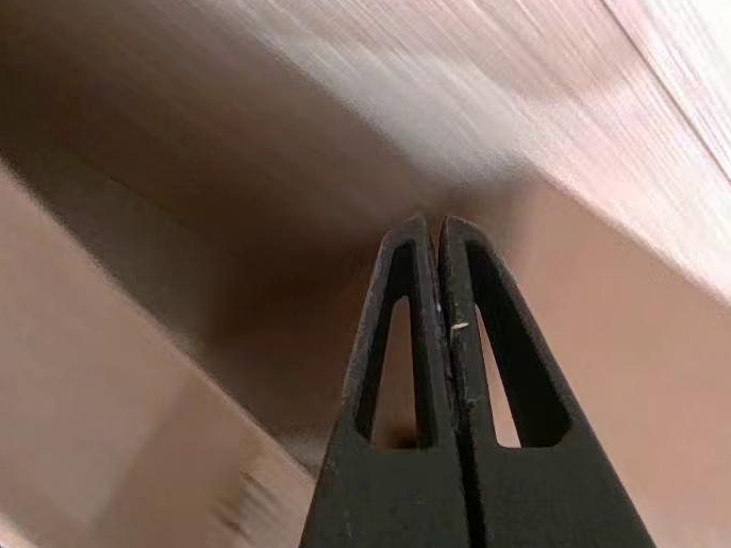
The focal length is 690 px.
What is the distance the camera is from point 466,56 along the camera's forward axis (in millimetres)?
203

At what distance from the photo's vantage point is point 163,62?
0.239 m

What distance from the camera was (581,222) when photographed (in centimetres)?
23.6

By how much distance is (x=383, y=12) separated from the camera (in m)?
0.199

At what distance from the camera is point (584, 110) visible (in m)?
0.206

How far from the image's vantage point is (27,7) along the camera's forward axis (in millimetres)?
237

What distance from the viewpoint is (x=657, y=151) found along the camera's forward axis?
8.28 inches
